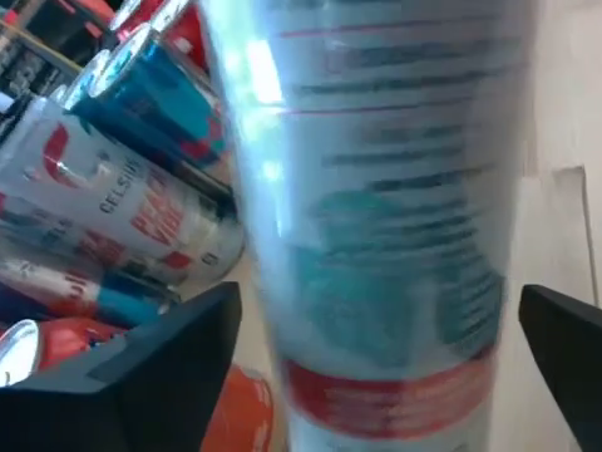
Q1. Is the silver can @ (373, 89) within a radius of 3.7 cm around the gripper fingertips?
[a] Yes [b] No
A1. b

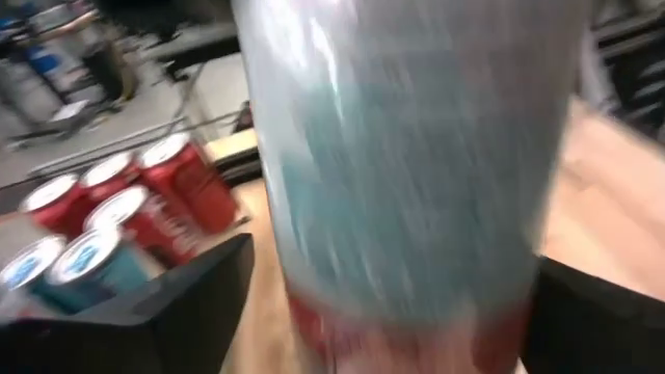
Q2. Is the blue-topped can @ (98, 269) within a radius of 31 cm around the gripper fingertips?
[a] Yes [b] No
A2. a

